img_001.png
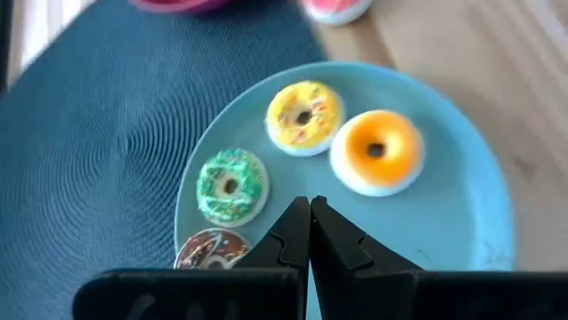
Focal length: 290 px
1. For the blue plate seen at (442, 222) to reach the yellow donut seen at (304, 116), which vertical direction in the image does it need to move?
up
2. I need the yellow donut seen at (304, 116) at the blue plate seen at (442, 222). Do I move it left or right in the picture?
right
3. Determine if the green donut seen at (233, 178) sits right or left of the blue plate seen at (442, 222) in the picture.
left
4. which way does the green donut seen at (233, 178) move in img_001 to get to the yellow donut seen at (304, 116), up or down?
up
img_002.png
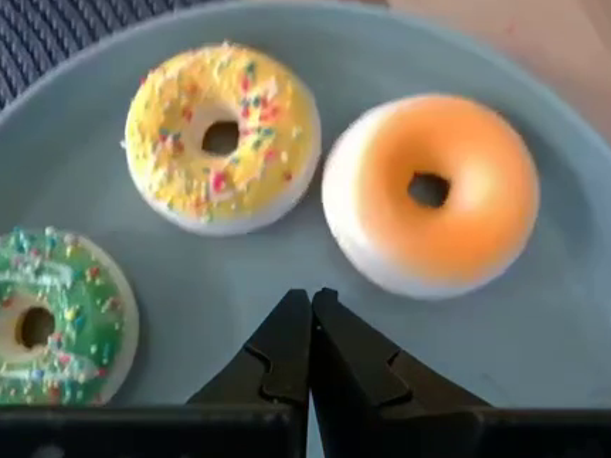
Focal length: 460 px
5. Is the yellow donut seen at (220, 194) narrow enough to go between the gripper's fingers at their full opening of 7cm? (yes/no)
yes
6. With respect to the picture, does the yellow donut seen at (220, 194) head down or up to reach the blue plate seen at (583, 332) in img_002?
down
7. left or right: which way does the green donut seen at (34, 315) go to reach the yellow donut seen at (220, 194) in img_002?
right
